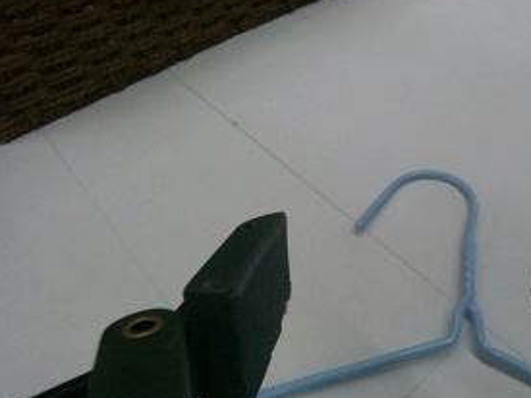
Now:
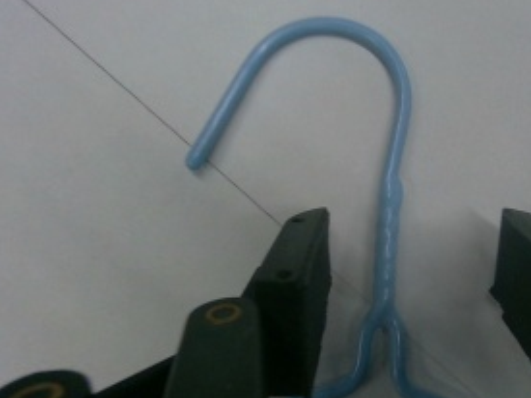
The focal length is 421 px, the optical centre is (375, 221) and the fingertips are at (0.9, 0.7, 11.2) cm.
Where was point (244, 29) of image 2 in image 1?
[388, 174]
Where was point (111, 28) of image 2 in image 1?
[319, 171]
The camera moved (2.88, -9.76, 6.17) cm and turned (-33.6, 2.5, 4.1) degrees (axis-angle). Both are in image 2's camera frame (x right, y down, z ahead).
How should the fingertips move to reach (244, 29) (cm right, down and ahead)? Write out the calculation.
Same point in image 1: (388, 174)
Lens distortion: small
Corrected for the turn = (388, 174) rotated by (33.6, -2.5, -4.1) degrees = (355, -132)
Disparity in y = -132 − 29 = -161 px
Pixels from centre = -132 − 221 = -353 px
Depth = (focal length × move down − pixels from centre × move ahead) ÷ disparity = (421 × (-9.76) − (-353) × 6.17) ÷ (-161) = (-4108.96 − (-2178.01)) ÷ (-161) = -1930.95 ÷ (-161) = 12.0 cm
Right of the camera = (x − centre x) × depth ÷ focal length = (244 − 375) × 12.0 ÷ 421 = -3.7 cm
Down from the camera = (y − centre y) × depth ÷ focal length = (29 − 221) × 12.0 ÷ 421 = -5.5 cm
From the fingertips = (right, down, depth) − fingertips = (-3.7, -5.5, 12.0) − (0.9, 0.7, 11.2) = (-4.6, -6.2, 0.8) cm
If I closed now, would that point be between the fingertips? no
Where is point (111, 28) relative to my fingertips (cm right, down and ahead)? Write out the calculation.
Same point in image 1: (319, 171)
Lens distortion: small
Corrected for the turn = (319, 171) rotated by (33.6, -2.5, -4.1) degrees = (264, -131)
Disparity in y = -131 − 28 = -159 px
Pixels from centre = -131 − 221 = -352 px
Depth = (focal length × move down − pixels from centre × move ahead) ÷ disparity = (421 × (-9.76) − (-352) × 6.17) ÷ (-159) = (-4108.96 − (-2171.84)) ÷ (-159) = -1937.12 ÷ (-159) = 12.2 cm
Right of the camera ≈ -7.8 cm
Down from the camera ≈ -5.7 cm
From the fingertips = (right, down, depth) − fingertips = (-7.8, -5.7, 12.2) − (0.9, 0.7, 11.2) = (-8.7, -6.4, 1.0) cm
If I closed now, would that point be between the fingertips? no
